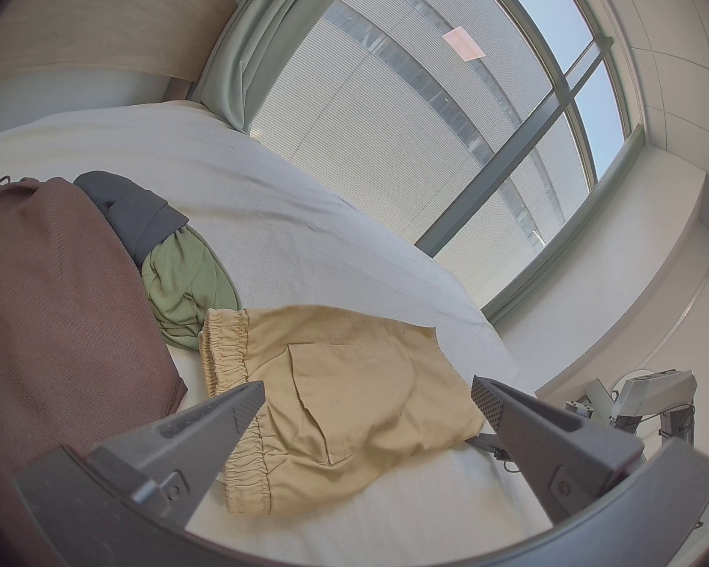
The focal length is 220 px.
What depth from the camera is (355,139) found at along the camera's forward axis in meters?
1.03

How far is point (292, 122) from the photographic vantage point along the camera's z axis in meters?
0.91

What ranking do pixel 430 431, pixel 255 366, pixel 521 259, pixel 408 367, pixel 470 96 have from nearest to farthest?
1. pixel 255 366
2. pixel 430 431
3. pixel 408 367
4. pixel 470 96
5. pixel 521 259

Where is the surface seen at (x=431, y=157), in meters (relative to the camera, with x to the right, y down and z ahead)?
(0.451, -0.748, 1.151)

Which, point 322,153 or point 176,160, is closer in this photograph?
point 176,160

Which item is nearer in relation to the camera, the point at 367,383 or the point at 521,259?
the point at 367,383

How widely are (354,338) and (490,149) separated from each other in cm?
155.6

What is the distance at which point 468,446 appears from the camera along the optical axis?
31.2 cm

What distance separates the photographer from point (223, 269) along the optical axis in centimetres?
24.4

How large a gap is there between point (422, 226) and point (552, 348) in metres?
1.49

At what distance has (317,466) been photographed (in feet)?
0.47

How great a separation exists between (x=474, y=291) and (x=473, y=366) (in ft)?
4.78

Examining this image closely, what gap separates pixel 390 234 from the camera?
44.96 inches

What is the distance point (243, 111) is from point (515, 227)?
190.6 cm

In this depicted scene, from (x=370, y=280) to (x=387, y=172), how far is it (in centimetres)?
90.6

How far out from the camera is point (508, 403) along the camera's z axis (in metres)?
0.06

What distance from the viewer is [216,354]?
145 millimetres

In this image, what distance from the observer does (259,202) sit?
0.45m

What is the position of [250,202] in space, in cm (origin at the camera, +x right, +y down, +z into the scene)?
(-22.1, -16.9, 42.6)

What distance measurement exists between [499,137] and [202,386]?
1.76 m

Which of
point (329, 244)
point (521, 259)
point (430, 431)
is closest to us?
point (430, 431)

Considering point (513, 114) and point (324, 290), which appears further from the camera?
point (513, 114)

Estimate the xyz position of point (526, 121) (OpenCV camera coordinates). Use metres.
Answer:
(1.147, -1.081, 1.007)
